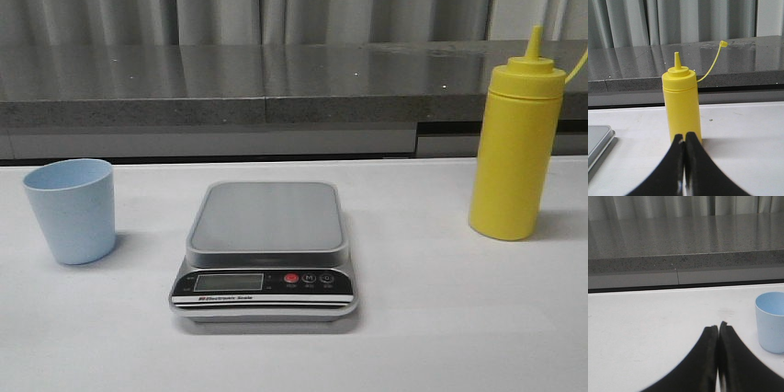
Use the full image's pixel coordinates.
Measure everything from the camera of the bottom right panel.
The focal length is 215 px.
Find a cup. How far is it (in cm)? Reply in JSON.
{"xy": [779, 321], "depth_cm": 32.5}
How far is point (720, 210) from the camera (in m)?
1.099
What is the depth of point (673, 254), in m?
0.540
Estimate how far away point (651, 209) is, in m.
1.088
